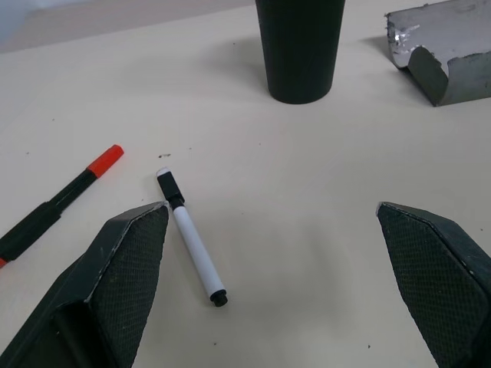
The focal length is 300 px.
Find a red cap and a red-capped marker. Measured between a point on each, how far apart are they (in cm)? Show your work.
Red cap: pixel (106, 160), depth ~ 24.0 cm
Red-capped marker: pixel (40, 220), depth ~ 20.6 cm
Difference in the image plane ~ 5.4 cm
Depth difference = 24.0 - 20.6 = 3.4 cm
Total distance = sqrt(difference in the image plane**2 + depth difference**2) = sqrt(5.4**2 + 3.4**2) = 6.4 cm
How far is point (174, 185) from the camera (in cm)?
20.9
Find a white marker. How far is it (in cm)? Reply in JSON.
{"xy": [217, 293], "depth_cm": 15.7}
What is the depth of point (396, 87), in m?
0.267
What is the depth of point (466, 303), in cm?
6.1
